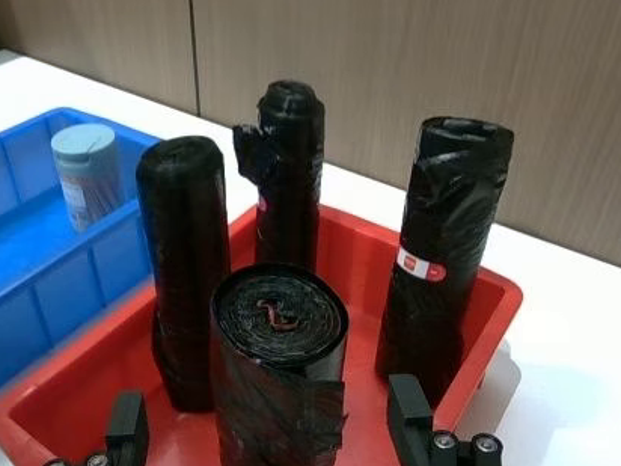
the spot at pixel x=550, y=261 observed depth (m) = 0.493
lens-to-spot at pixel x=229, y=0 distance (m) = 0.566
distance camera to the spot at pixel x=181, y=413 (m) = 0.344
the spot at pixel x=62, y=320 camera range (m) = 0.380
